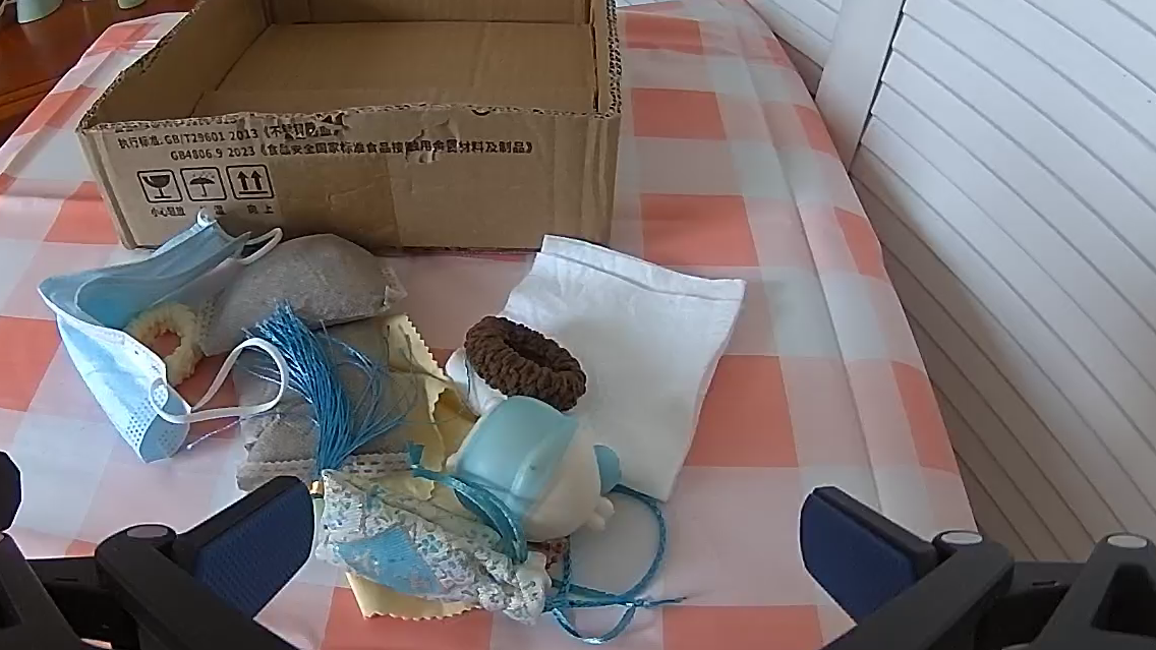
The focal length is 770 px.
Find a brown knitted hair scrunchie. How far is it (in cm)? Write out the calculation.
Location: (527, 359)
Endpoints: (465, 335), (583, 394)
Size in pixels = √((583 - 465)² + (394 - 335)²) = 132 px
Real size ≈ 5.0 cm
Depth = focal length × real size / size in pixels = 770 × 5.0 / 132 = 29.2 cm
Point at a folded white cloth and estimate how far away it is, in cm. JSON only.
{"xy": [647, 349], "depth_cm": 31.5}
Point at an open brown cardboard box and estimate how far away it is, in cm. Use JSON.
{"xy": [372, 186], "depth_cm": 32.6}
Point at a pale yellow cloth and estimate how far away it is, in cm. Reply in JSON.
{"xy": [403, 603], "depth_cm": 24.2}
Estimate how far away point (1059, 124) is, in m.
0.315
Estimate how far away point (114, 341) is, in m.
0.265
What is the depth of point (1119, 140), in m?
0.283
